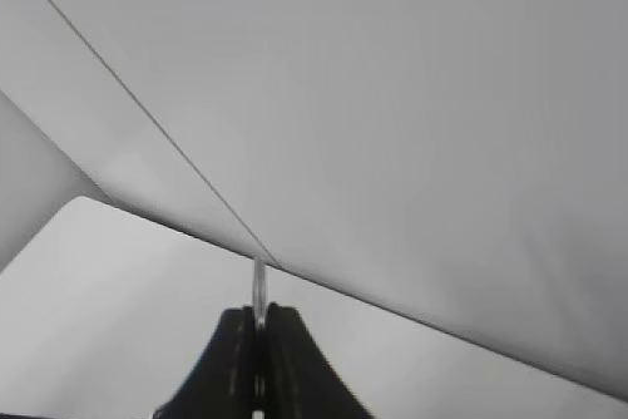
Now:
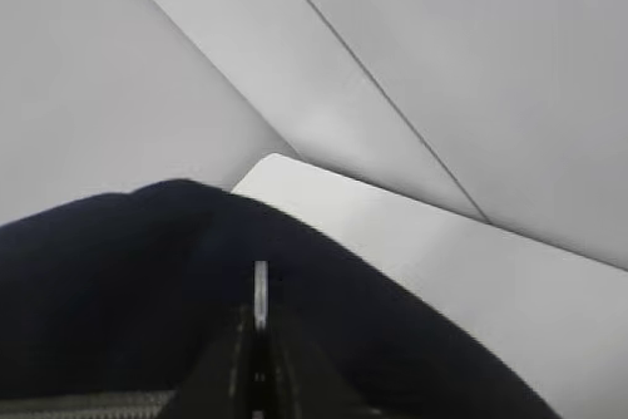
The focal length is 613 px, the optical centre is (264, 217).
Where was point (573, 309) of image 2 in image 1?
[343, 347]
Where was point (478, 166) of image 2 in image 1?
[262, 214]
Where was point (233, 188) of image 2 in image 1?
[36, 235]
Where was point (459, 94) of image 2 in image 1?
[237, 148]
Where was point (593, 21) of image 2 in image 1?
[328, 93]
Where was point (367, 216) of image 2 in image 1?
[170, 261]
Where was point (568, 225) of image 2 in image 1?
[338, 269]
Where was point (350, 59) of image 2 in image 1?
[140, 108]
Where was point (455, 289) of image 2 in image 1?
hidden
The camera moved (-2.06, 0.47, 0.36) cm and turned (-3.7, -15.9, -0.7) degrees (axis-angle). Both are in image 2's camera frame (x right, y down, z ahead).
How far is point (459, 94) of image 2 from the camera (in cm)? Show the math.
Same point in image 1: (237, 148)
Lens distortion: small
Without the rotation = (237, 148) rotated by (3.7, 15.9, 0.7) degrees = (412, 106)
Parallax in x = 412 − 459 = -47 px
Pixels from centre = 412 − 264 = 148 px
Depth = (focal length × move right − pixels from centre × move ahead) ÷ parallax = (613 × (-2.06) − 148 × 0.36) ÷ (-47) = (-1262.78 − 53.28) ÷ (-47) = -1316.06 ÷ (-47) = 28.0 cm
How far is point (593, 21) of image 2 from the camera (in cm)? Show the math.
Same point in image 1: (328, 93)
Lens distortion: small
Without the rotation = (328, 93) rotated by (3.7, 15.9, 0.7) degrees = (515, 42)
Parallax in x = 515 − 593 = -78 px
Pixels from centre = 515 − 264 = 251 px
Depth = (focal length × move right − pixels from centre × move ahead) ÷ parallax = (613 × (-2.06) − 251 × 0.36) ÷ (-78) = (-1262.78 − 90.36) ÷ (-78) = -1353.14 ÷ (-78) = 17.3 cm
